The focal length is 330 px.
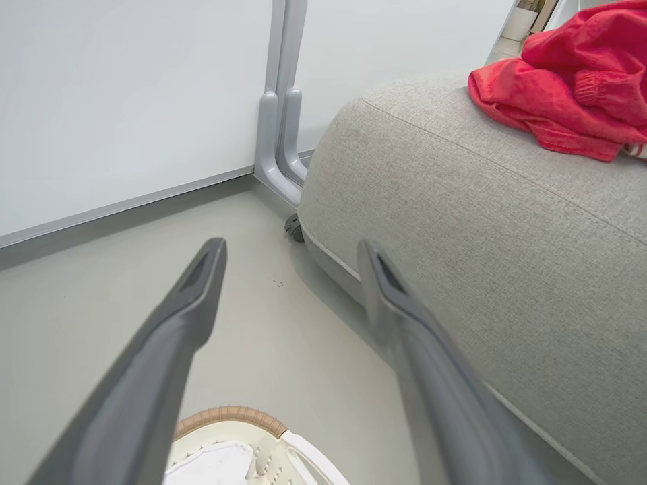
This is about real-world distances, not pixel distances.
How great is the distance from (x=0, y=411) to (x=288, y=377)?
35.2 centimetres

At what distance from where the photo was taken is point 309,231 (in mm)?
521

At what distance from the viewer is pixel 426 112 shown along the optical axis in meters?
0.387

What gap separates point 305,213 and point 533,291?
0.306 m

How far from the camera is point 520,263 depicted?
0.328m

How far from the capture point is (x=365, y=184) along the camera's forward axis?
41.3 centimetres

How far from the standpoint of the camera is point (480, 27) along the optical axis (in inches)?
41.48

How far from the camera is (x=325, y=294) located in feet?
1.933

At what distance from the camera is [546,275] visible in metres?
0.317

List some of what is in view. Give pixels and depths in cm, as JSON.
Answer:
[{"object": "seat", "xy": [526, 270], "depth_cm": 32.6}, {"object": "pale wall panel", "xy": [54, 100], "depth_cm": 37.1}, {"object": "clothing", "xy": [586, 100], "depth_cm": 31.1}]

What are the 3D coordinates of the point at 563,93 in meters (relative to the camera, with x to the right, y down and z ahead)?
(0.219, -0.136, 0.316)

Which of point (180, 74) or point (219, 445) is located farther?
point (180, 74)

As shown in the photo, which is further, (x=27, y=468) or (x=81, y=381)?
(x=81, y=381)

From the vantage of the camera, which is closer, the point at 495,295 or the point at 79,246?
the point at 495,295

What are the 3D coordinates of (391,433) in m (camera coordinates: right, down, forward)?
(0.088, 0.248, 0.445)

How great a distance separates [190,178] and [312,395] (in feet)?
1.427

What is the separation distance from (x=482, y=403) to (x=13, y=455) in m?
0.486

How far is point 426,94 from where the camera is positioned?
0.411m
